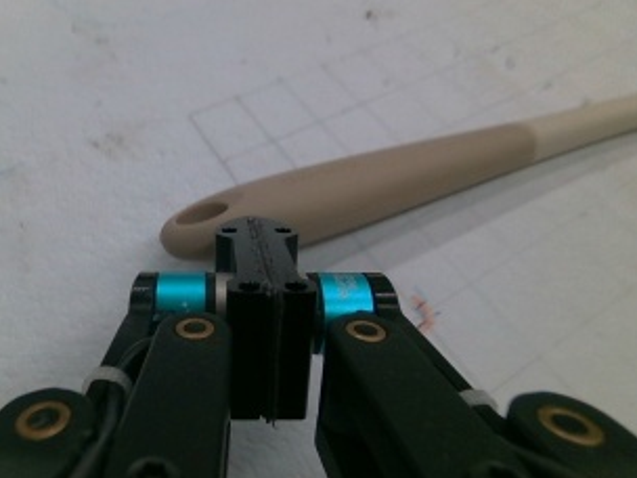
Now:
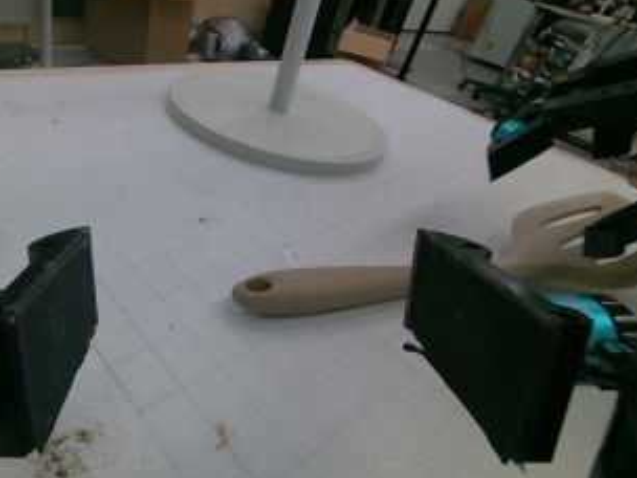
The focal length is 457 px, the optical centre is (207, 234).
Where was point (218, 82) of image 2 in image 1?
out of view
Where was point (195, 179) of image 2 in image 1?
out of view
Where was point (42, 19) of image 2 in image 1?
out of view
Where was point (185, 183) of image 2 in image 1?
out of view
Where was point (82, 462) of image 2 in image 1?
hidden
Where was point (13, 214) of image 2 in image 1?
[121, 18]
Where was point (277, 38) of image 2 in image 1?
out of view
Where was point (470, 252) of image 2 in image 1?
on the gripper
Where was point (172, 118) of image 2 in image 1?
out of view
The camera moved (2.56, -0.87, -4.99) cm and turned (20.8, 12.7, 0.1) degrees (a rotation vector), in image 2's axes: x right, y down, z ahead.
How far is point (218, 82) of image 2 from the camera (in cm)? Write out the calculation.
In image 1: out of view, so can't triangulate
Depth: about 46.1 cm
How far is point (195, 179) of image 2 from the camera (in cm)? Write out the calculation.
In image 1: out of view, so can't triangulate
Depth: about 31.6 cm
